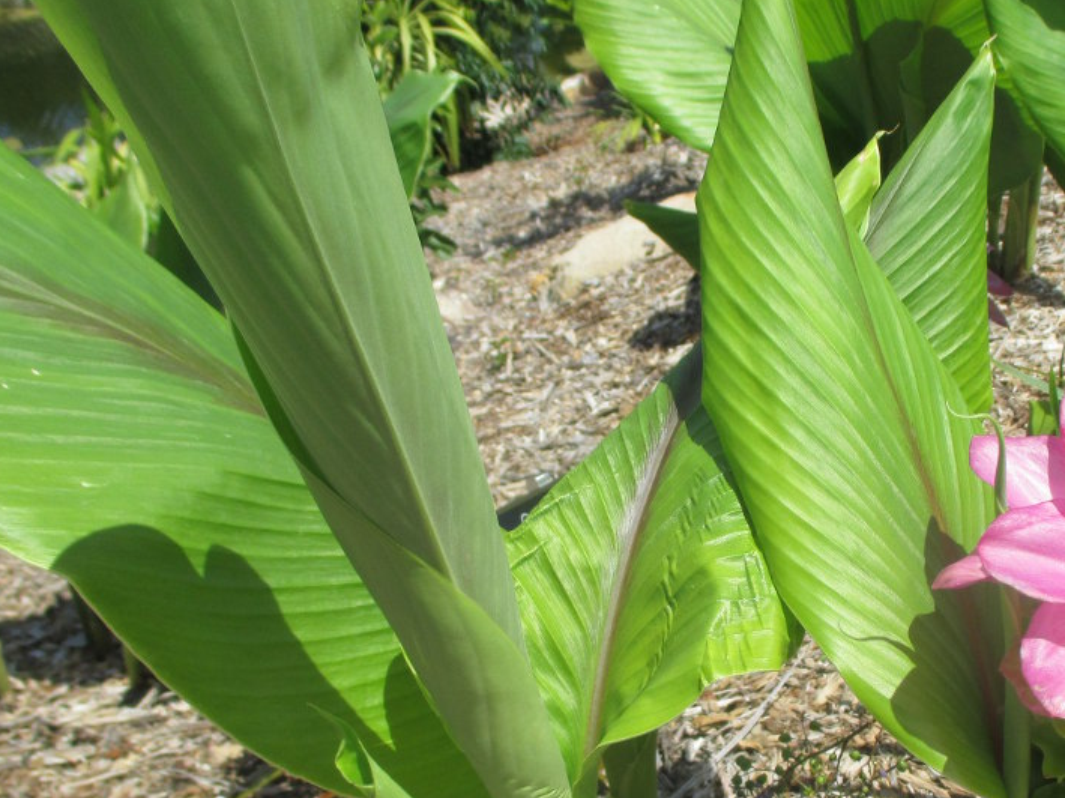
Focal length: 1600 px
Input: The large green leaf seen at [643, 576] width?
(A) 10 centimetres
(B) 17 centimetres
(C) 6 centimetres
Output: A
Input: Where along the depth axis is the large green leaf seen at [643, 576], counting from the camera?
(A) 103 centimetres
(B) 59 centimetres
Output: B
